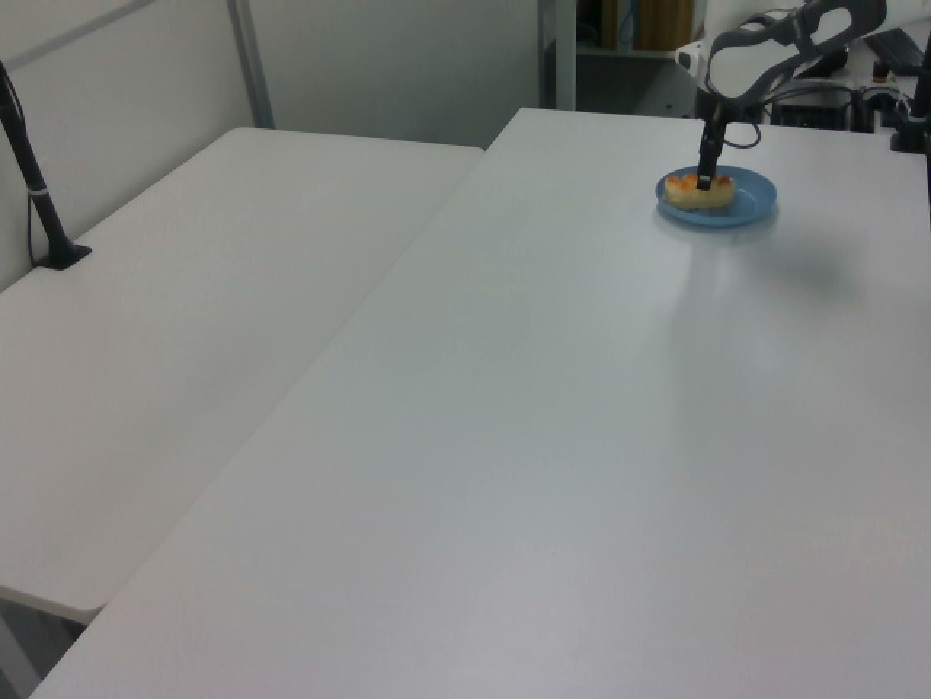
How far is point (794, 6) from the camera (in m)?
1.199
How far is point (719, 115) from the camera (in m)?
1.359
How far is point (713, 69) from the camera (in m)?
1.195
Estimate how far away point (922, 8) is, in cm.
101.1
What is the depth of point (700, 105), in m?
1.370
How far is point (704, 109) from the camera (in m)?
1.365
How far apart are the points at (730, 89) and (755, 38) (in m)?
0.072
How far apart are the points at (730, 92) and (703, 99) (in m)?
0.172
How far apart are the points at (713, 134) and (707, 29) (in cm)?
17.0
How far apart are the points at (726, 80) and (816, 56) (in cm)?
12.4
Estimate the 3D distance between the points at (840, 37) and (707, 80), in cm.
27.7
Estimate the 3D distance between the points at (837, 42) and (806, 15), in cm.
5.0
